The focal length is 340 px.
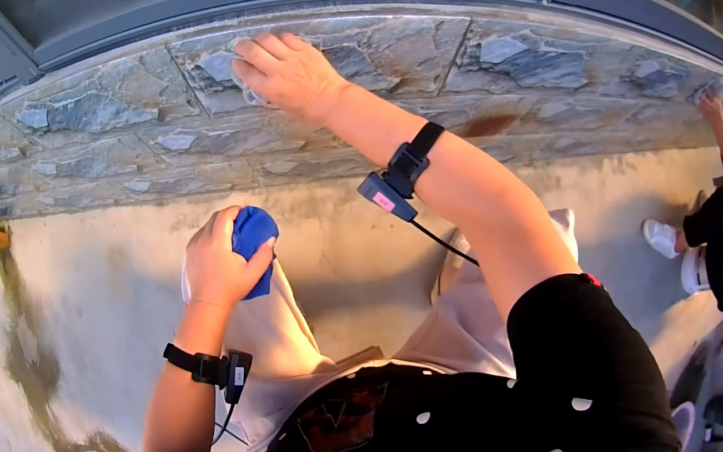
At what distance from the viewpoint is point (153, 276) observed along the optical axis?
0.847m

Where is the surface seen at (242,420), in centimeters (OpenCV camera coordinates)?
(-18.2, 31.0, 45.1)

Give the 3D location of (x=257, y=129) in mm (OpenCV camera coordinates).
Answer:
(-193, -176, 594)

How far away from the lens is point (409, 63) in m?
0.455

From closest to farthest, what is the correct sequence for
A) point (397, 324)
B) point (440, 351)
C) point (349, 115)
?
point (349, 115) < point (440, 351) < point (397, 324)

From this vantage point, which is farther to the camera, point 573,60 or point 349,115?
point 573,60

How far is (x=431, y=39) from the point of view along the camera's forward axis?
40.5 centimetres

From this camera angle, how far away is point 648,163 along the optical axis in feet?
3.460

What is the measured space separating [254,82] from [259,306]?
0.960ft

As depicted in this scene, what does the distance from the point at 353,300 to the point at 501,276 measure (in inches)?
25.39

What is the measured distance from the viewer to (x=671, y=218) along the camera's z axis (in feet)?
3.415

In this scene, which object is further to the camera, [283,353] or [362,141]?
[283,353]

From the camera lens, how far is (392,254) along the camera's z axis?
913 millimetres

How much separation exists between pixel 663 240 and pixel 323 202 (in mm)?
1312

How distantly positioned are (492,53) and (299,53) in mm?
297

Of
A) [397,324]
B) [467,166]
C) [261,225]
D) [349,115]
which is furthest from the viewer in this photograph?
[397,324]

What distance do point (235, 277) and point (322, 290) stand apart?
1.661ft

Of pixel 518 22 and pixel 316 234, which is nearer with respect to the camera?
pixel 518 22

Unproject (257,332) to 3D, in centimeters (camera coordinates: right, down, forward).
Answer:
(-14.1, 15.0, 44.2)

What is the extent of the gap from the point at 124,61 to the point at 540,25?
0.585m

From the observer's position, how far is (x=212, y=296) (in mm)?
385

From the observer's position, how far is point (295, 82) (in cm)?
35.2

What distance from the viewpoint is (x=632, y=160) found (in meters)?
1.046
